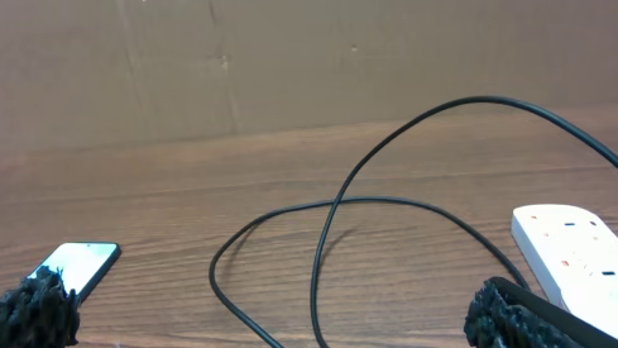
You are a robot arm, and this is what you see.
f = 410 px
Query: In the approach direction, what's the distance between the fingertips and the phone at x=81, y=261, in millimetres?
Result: Roughly 253mm.
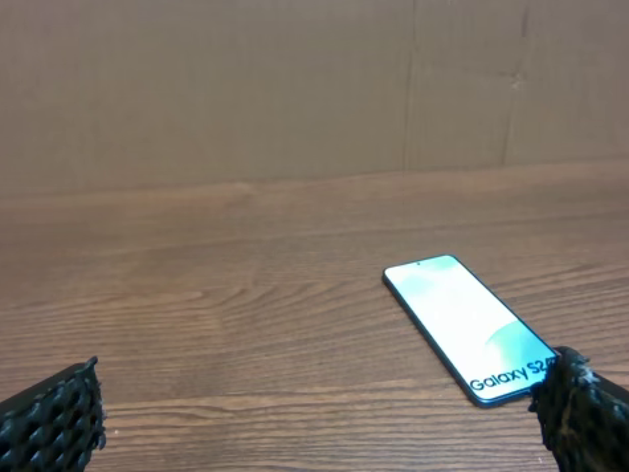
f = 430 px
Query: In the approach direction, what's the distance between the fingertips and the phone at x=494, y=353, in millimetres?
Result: Roughly 169mm.
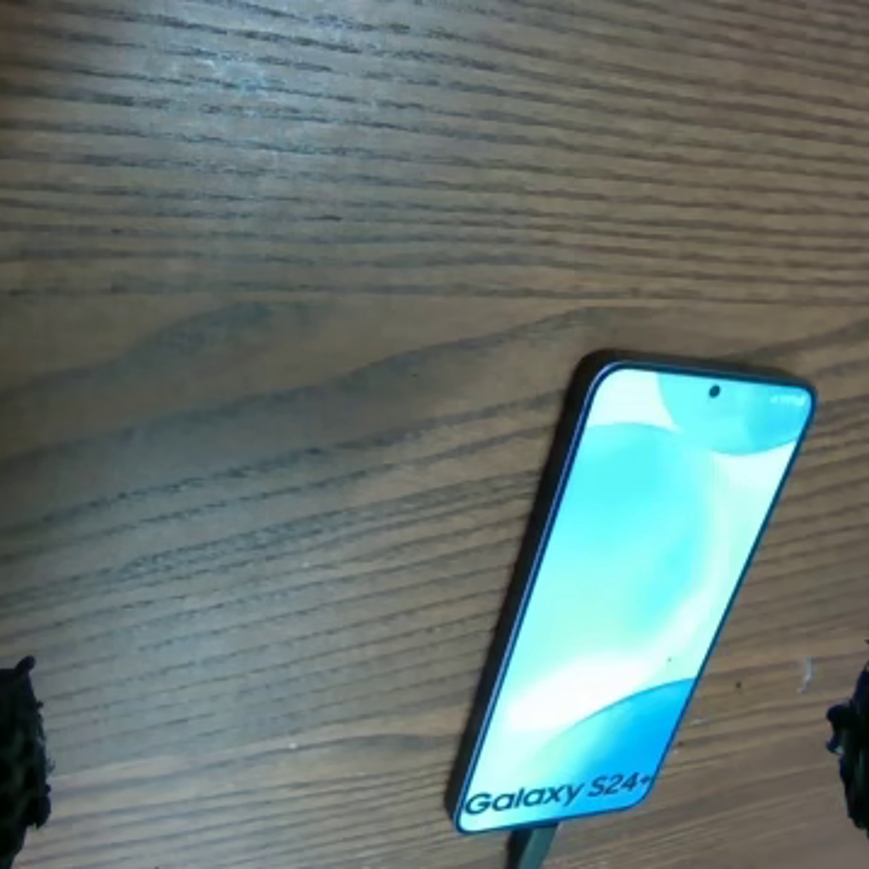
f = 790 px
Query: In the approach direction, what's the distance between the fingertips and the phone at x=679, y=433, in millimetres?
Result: Roughly 113mm.
